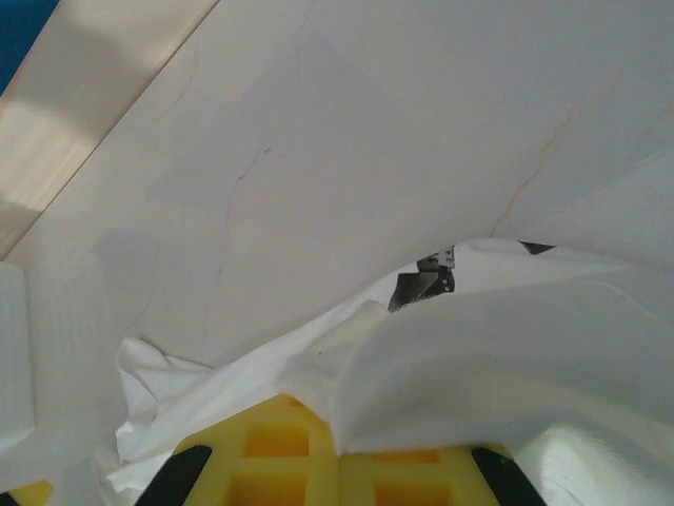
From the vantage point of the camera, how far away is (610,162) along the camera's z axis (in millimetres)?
242

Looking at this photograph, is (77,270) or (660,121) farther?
(77,270)

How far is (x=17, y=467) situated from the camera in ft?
2.025

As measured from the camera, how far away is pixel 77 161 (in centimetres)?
62.0

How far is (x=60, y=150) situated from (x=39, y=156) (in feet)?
0.099

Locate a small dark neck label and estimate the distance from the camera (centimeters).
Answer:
(427, 283), 28.7 centimeters

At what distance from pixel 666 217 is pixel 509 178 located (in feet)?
0.287

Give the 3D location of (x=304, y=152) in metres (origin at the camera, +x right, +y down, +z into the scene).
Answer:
(-0.027, -0.092, 0.377)

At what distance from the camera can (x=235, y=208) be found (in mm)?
420

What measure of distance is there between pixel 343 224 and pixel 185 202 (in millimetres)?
219

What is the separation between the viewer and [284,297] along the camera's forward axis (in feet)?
1.205

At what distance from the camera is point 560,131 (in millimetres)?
259

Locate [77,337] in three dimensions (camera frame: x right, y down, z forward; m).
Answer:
(-0.356, 0.117, 0.567)

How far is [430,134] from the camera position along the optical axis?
0.310 metres

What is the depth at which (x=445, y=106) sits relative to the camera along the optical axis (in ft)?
1.002

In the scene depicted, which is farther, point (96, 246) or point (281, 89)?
point (96, 246)

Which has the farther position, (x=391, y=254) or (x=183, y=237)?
(x=183, y=237)

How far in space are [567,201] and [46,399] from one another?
27.57 inches

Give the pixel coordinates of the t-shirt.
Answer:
(506, 369)
